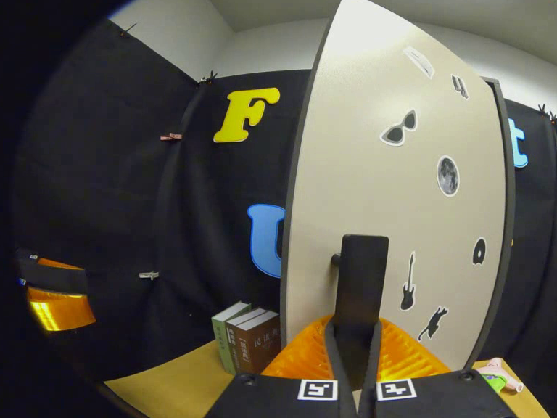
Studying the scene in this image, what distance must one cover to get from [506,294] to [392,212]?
92.3 cm

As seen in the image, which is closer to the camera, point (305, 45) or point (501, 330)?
point (501, 330)

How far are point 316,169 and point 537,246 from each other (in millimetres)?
1026

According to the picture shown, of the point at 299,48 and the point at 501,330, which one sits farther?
the point at 299,48

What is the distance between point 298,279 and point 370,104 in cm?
16.0

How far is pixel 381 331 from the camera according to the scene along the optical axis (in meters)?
0.108

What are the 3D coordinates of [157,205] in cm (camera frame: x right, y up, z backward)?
(-52.7, 2.0, -90.2)

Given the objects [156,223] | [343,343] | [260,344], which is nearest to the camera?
[343,343]

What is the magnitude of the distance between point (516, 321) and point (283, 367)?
1108mm

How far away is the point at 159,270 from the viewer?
0.911 meters

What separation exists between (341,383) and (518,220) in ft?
3.175

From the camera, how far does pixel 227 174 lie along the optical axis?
837 millimetres

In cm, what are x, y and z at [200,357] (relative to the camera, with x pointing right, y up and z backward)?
(-27.8, -47.6, -53.4)

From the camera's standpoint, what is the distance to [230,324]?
464 mm

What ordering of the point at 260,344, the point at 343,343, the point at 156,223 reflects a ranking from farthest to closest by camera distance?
the point at 156,223 → the point at 260,344 → the point at 343,343

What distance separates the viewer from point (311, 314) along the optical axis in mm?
144

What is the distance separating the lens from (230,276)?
804 millimetres

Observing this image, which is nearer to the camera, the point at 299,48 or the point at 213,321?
the point at 213,321

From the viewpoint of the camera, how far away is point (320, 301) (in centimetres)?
14.6

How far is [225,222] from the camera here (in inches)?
32.46

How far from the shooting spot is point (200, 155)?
89.9 cm

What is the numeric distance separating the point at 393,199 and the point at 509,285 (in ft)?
2.991

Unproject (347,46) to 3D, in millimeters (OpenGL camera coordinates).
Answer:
(46, 168, -155)
